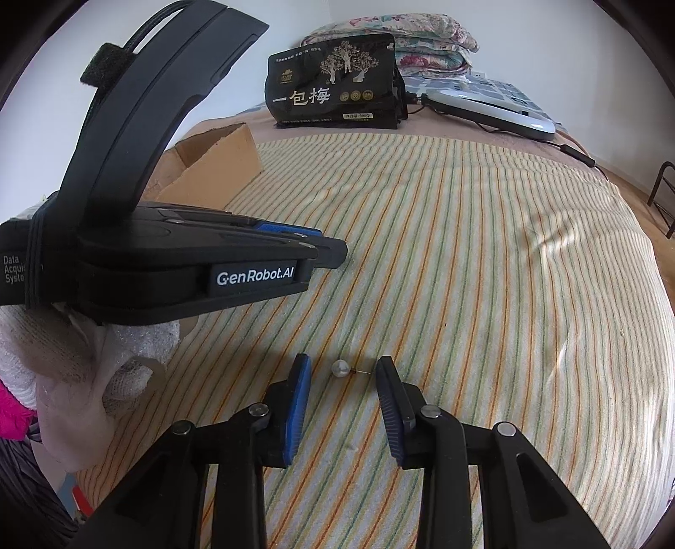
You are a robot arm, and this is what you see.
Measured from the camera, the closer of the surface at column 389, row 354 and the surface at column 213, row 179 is the surface at column 389, row 354.
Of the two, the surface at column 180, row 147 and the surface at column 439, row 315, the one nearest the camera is the surface at column 439, row 315.
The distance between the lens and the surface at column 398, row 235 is 6.9 in.
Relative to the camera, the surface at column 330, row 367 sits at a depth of 5.0 in.
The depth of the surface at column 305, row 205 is 8.3 in.
